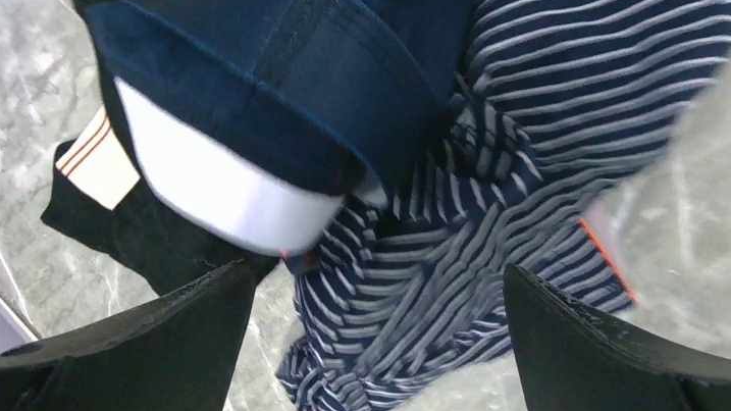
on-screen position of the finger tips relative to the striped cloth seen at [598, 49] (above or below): Below
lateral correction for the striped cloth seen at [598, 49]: Right
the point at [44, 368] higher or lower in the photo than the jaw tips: Lower
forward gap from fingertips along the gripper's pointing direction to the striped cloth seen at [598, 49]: 0.054 m
